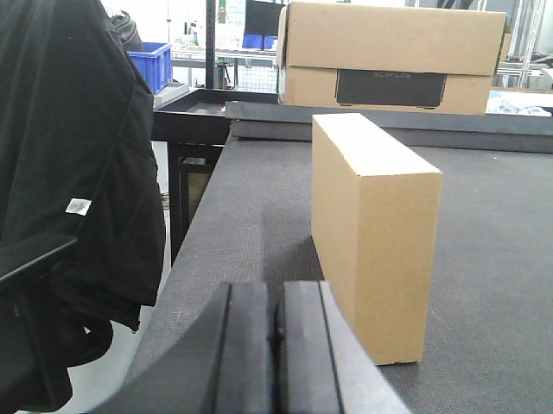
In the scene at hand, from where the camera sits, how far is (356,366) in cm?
7.7

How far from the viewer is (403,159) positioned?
0.31 m

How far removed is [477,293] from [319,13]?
724 mm

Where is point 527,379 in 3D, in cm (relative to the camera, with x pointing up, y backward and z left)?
(-14.0, -31.2, -19.0)

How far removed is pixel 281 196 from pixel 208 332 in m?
0.58

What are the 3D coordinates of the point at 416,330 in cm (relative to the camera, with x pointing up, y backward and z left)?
(-10.7, -32.0, -11.3)

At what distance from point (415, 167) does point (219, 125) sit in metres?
1.13

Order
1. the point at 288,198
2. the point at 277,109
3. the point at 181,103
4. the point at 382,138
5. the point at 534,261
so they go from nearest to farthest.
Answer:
the point at 382,138 → the point at 534,261 → the point at 288,198 → the point at 277,109 → the point at 181,103

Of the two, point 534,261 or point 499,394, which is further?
point 534,261

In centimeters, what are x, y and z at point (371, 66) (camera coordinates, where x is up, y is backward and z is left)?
(27.6, -98.3, -24.2)

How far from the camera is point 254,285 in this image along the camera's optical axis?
3.99 inches

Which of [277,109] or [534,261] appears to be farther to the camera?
[277,109]

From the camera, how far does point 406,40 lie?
962 mm

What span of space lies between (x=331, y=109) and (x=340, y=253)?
687mm

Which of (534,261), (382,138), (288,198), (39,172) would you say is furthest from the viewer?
(39,172)

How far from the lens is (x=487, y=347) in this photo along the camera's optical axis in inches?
13.56

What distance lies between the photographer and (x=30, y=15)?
0.83m

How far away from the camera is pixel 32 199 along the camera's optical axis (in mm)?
822

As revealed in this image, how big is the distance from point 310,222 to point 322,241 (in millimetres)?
125

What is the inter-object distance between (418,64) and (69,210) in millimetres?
806

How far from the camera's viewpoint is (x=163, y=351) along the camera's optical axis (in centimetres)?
32.5

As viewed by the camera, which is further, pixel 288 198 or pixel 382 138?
pixel 288 198

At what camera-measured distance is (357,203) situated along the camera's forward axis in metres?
0.29
